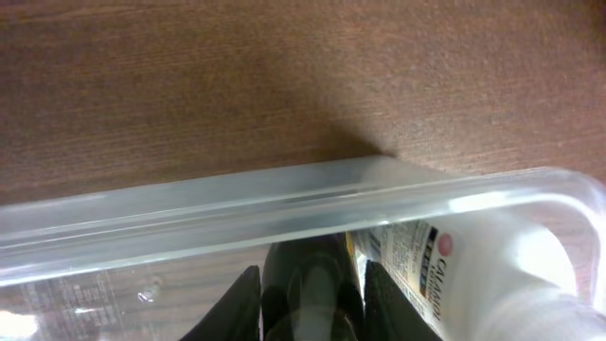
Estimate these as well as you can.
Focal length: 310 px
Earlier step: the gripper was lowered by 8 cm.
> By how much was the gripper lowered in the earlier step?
8 cm
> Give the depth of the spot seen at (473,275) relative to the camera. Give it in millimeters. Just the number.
81
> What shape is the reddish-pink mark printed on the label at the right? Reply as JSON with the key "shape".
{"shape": "round"}
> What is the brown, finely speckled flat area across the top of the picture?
A tabletop
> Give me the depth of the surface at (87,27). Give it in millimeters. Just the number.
138
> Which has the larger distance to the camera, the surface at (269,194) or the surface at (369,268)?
surface at (269,194)
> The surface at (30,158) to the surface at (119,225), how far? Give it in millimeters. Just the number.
51
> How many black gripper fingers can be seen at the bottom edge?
Two
